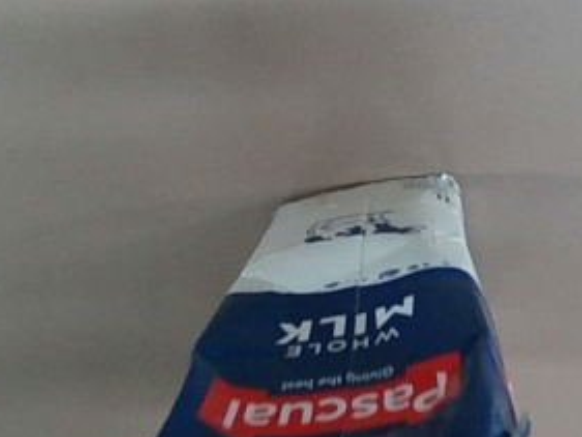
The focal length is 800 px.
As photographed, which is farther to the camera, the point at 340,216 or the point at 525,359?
the point at 525,359

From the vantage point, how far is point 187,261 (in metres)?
0.34

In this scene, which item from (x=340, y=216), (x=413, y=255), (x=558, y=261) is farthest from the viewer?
(x=558, y=261)

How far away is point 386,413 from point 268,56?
184 mm

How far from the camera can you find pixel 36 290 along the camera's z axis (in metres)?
0.35

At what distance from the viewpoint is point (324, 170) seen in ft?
1.05

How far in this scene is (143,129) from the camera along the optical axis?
0.32 meters

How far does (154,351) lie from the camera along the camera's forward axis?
355 millimetres

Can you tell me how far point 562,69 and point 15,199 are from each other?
222 millimetres

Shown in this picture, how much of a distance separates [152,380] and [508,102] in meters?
0.19

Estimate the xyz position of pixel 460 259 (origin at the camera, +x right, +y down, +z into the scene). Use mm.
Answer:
(48, 12, 221)

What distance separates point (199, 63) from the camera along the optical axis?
0.31 meters

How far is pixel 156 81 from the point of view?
12.43 inches

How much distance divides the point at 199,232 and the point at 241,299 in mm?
115

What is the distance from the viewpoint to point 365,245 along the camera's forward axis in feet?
0.78

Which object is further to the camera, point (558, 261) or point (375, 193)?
point (558, 261)

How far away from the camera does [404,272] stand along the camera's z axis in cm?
21.5

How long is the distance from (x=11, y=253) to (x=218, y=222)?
0.09 meters

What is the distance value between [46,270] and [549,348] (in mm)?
214

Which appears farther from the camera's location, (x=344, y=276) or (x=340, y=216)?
(x=340, y=216)

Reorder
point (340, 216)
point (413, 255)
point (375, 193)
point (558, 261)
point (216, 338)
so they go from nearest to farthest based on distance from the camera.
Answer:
point (216, 338), point (413, 255), point (340, 216), point (375, 193), point (558, 261)

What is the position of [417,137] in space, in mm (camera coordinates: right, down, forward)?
(50, -31, 310)

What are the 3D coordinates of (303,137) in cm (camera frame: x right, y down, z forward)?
(0.6, -3.1, 31.6)
